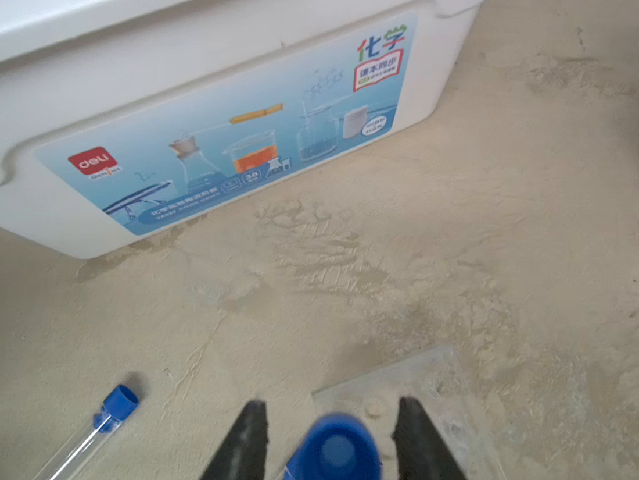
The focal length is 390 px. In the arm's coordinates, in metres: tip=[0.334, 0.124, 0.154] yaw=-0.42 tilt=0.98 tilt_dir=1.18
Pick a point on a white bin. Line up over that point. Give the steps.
White bin: at (54, 29)
Where the gripper would land: (328, 427)
Gap right in the picture ≈ -0.075 m
Gap up in the picture ≈ 0.092 m
Picture right, in the arm's axes = (cos(yaw), sin(yaw)) = (cos(-0.42), sin(-0.42)) = (0.913, -0.408)
Picture up, in the arm's axes = (-sin(yaw), cos(yaw)) = (0.408, 0.913)
Move = gap right * picture right + gap up * picture up = -0.075 * (0.913, -0.408) + 0.092 * (0.408, 0.913) = (-0.031, 0.115) m
Target = tip + move = (0.334, 0.124) + (-0.031, 0.115) = (0.303, 0.239) m
Distance to move = sqrt((-0.031)^2 + 0.115^2) = 0.119 m
Lined up before moving (within 0.02 m)? 0.119 >= 0.02, so no
